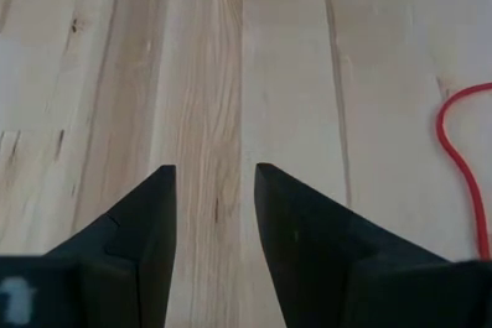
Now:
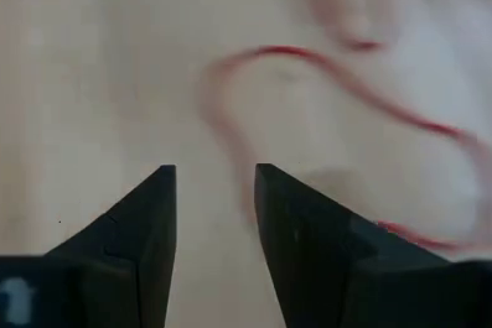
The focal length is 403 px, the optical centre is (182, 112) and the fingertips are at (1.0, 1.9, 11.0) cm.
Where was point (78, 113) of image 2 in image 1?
[295, 117]
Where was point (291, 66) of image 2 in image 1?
out of view
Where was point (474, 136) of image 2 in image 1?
out of view
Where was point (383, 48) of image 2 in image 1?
out of view
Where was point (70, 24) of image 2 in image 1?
[294, 27]
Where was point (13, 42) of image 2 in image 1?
[237, 40]
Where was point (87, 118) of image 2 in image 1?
[303, 123]
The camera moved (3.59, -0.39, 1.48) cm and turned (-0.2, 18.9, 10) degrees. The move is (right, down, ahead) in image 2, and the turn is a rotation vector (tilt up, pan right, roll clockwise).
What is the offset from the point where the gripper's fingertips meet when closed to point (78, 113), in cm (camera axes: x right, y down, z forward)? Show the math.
Same point in image 1: (295, 117)
Lens distortion: small
Without the rotation = (295, 117) rotated by (0.2, -18.9, -10) degrees = (159, 108)
Shift in x = 159 - 78 = 81 px
Pixels from centre = 159 - 182 = -23 px
Depth = (focal length * move right - pixels from centre * move ahead) / shift = (403 * 3.59 - (-23) * 1.48) / 81 = (1446.77 - (-34.04)) / 81 = 1480.81 / 81 = 18.3 cm
Right of the camera = (x - centre x) * depth / focal length = (78 - 182) * 18.3 / 403 = -4.7 cm
Down from the camera = (y - centre y) * depth / focal length = (113 - 112) * 18.3 / 403 = 0.0 cm
From the fingertips = (right, down, depth) - fingertips = (-4.7, 0.0, 18.3) - (1.0, 1.9, 11.0) = (-5.7, -1.9, 7.3) cm
Between the fingers? no
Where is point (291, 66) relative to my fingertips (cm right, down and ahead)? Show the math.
Same point in image 1: out of view, so can't triangulate
Estimated depth ~ 19.3 cm
Right of the camera = (x - centre x) * depth / focal length = (291 - 182) * 19.3 / 403 = 5.2 cm
Down from the camera = (y - centre y) * depth / focal length = (66 - 112) * 19.3 / 403 = -2.2 cm
From the fingertips = (right, down, depth) - fingertips = (5.2, -2.2, 19.3) - (1.0, 1.9, 11.0) = (4.2, -4.1, 8.3) cm
Between the fingers? no
